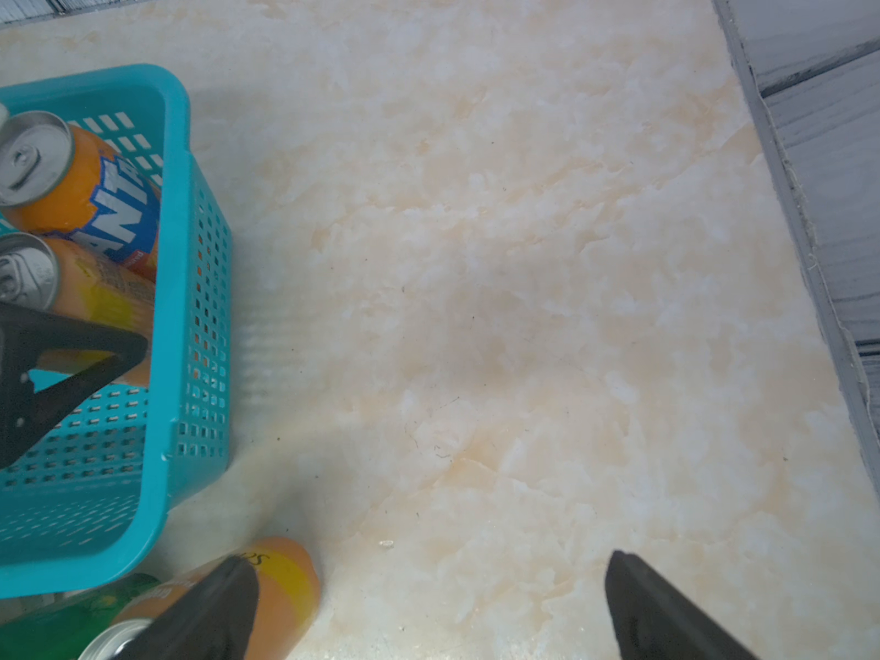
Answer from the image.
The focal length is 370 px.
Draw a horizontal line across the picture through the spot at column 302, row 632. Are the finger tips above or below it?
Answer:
above
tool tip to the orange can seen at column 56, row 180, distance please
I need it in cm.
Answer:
approximately 25.2cm
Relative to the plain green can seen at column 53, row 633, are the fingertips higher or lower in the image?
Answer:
higher
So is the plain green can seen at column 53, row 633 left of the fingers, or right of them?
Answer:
left
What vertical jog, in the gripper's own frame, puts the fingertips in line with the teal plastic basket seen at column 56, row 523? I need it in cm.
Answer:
down 9.0cm
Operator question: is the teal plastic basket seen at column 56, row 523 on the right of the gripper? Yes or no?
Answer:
no
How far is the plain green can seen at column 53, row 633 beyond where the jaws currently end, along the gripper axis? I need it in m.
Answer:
approximately 0.041m
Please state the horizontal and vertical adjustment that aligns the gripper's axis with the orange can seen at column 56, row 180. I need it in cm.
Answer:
left 19.4cm; up 7.6cm
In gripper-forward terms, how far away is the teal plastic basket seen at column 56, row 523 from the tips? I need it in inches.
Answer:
approximately 3.3in
